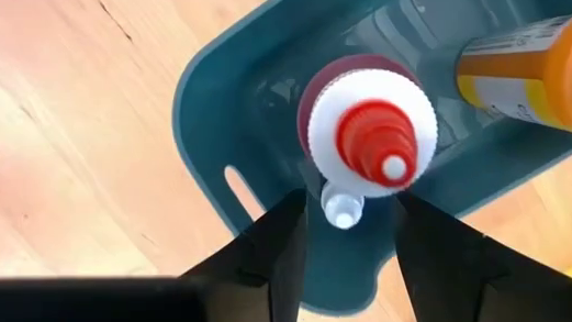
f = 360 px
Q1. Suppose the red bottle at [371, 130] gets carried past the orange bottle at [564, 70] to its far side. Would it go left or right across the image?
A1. Right

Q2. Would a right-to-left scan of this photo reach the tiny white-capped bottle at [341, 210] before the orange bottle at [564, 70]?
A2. No

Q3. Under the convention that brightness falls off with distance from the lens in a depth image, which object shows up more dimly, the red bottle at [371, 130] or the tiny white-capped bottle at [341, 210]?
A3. The tiny white-capped bottle

